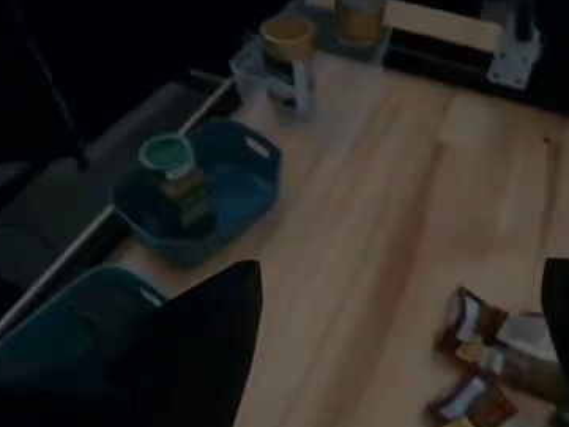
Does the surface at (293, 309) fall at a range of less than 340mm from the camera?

nope

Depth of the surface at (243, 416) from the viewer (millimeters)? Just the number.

413

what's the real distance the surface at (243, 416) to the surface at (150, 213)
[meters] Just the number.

0.208

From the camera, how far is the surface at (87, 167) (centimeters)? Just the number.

181.6

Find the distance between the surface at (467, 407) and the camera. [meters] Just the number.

0.368

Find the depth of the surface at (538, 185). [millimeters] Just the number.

546

